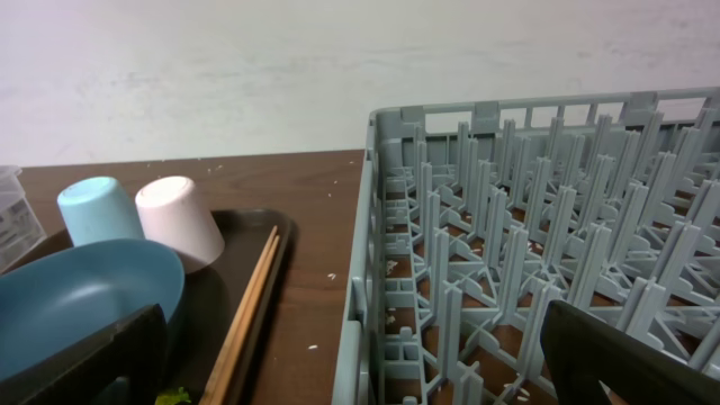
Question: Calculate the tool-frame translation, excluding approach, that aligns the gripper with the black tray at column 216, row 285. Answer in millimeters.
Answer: Move 138 mm left and 152 mm down.

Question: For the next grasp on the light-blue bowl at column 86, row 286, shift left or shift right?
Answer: Pretty sure it's left.

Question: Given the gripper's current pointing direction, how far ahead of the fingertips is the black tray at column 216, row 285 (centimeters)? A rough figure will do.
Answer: Looks like 22 cm.

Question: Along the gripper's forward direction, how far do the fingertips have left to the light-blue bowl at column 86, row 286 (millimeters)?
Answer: Looks like 212 mm.

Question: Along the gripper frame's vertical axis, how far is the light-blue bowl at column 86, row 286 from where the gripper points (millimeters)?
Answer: Go 150 mm down.

